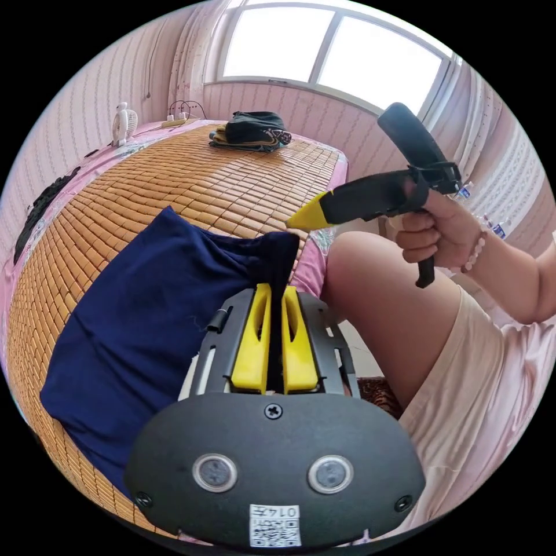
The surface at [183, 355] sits 0.17 m from the camera.
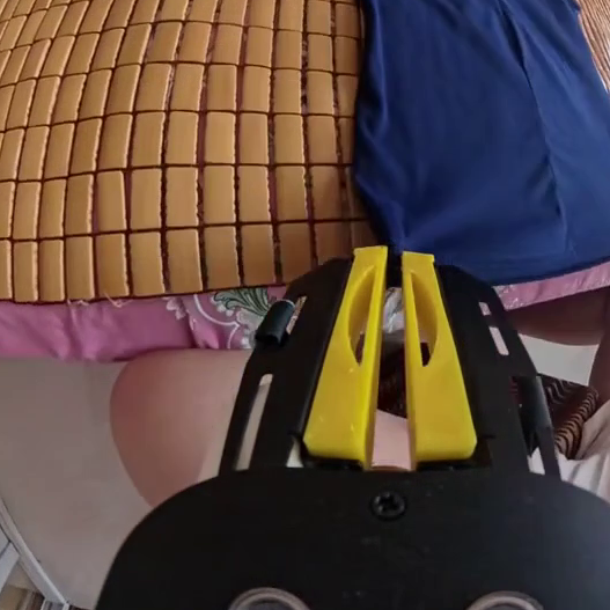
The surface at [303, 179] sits 0.26 m from the camera.
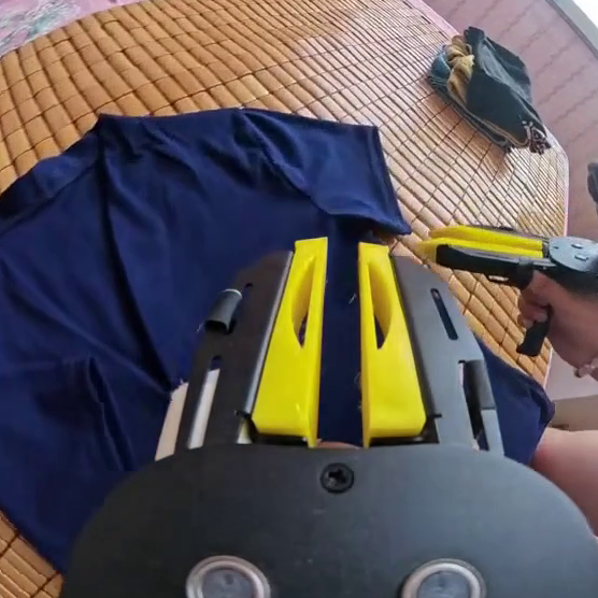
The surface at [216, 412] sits 0.07 m from the camera.
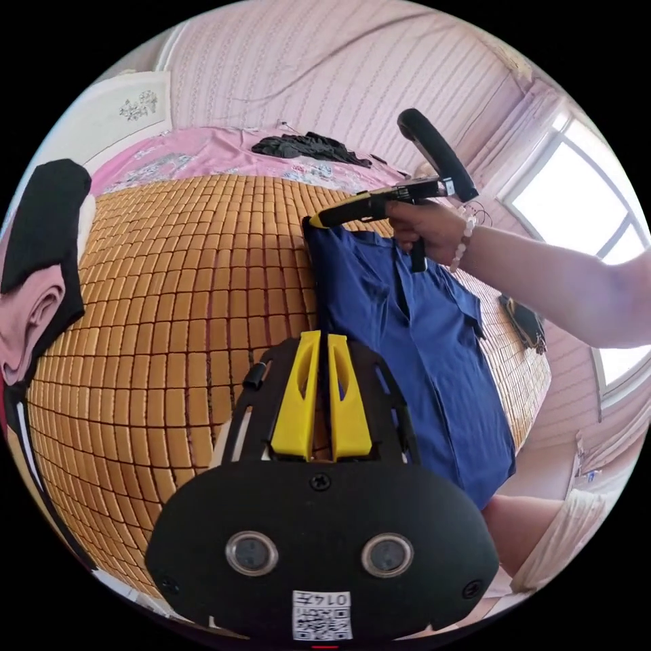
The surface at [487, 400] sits 0.36 m from the camera.
